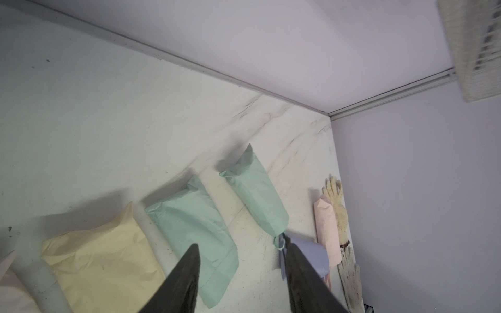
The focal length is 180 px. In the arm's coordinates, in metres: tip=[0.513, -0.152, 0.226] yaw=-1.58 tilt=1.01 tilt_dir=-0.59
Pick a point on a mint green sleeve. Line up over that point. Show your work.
Mint green sleeve: pixel (246, 176)
Going straight down, the gripper lands at: (149, 230)
Gap right in the picture ≈ 0.136 m
Gap up in the picture ≈ 0.081 m
Picture right, in the arm's axes = (cos(yaw), sin(yaw)) = (cos(-1.58), sin(-1.58)) = (-0.009, -1.000)
Picture up, in the arm's axes = (-sin(yaw), cos(yaw)) = (1.000, -0.009)
Move = gap right × picture right + gap up × picture up = 0.136 × (-0.009, -1.000) + 0.081 × (1.000, -0.009) = (0.080, -0.137) m
New position = tip + move = (0.513, -0.152) + (0.080, -0.137) = (0.593, -0.289) m
Distance to move = √(0.080² + (-0.137)²) = 0.159 m
Lined up already (within 0.02 m)? 0.159 ≥ 0.02, so no
